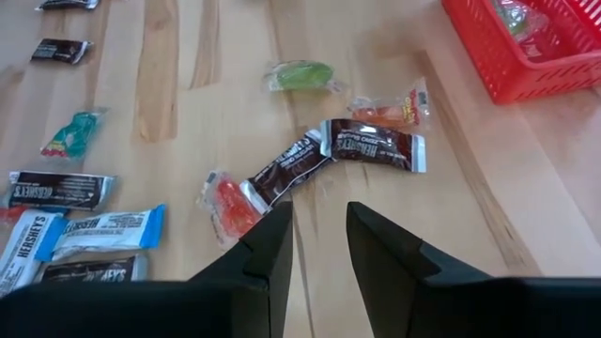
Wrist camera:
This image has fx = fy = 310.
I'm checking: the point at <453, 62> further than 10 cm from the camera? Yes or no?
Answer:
Yes.
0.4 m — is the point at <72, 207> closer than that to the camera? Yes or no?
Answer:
Yes.
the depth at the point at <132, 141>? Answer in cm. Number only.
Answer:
26.2
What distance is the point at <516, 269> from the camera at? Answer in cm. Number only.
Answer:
17.6
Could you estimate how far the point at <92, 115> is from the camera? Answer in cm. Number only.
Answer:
27.3
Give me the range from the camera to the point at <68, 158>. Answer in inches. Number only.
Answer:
9.8
